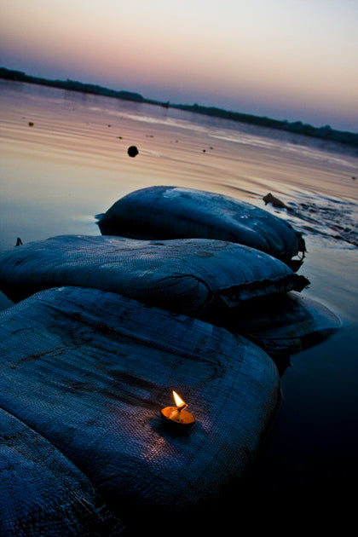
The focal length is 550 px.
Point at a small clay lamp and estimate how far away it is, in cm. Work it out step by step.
Position in the image: (177, 414)
Endpoints: (173, 390), (187, 427)
Size in the image = √((187 - 173)² + (427 - 390)²) = 40 px
True size ≈ 6.5 cm
Depth = focal length · true size / size in the image = 550 · 6.5 / 40 = 89.4 cm
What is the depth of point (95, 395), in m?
0.97
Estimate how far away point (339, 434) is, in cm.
114.4
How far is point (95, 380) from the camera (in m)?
1.00
